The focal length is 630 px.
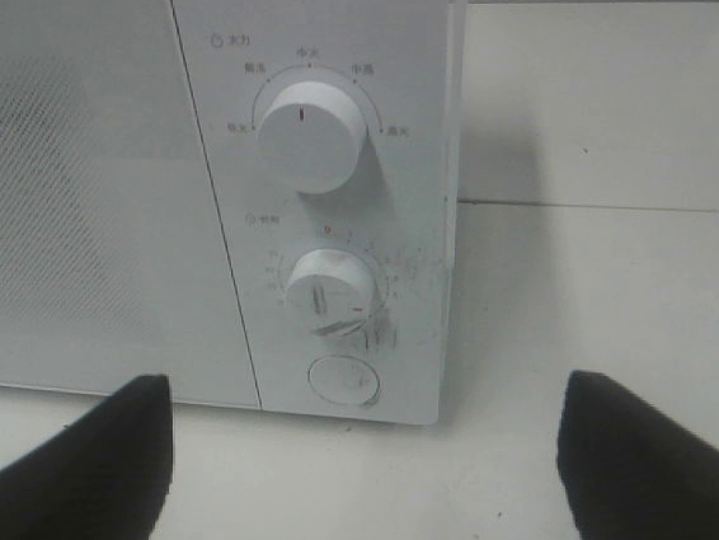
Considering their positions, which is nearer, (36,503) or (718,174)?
(36,503)

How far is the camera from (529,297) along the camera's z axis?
42.5 centimetres

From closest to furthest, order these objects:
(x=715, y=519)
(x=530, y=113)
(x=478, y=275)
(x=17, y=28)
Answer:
(x=715, y=519), (x=17, y=28), (x=478, y=275), (x=530, y=113)

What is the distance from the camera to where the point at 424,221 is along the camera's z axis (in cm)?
24.8

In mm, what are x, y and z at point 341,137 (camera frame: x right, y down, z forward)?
(-6, -45, 215)

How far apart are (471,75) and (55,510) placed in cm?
73.1

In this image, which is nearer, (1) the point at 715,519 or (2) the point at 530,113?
(1) the point at 715,519

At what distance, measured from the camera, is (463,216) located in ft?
1.662

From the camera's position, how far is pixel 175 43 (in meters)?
0.221

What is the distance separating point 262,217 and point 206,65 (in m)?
0.064

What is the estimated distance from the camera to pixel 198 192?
0.258m

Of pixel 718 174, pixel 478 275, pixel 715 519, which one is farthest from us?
pixel 718 174

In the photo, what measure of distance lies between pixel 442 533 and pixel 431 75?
0.205 metres

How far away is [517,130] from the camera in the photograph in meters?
0.622

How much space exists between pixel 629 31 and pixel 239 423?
770mm

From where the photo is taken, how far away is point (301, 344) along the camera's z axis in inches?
11.89

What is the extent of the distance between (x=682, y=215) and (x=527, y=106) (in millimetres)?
228

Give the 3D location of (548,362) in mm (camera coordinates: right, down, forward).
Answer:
(112, 55, 378)

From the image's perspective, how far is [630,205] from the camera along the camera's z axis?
50.9 cm

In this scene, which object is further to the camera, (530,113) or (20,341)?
(530,113)

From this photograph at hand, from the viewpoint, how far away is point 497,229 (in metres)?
0.490

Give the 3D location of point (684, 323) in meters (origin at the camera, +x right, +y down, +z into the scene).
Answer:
(0.204, 0.033, 0.401)

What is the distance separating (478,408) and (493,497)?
5.4 centimetres
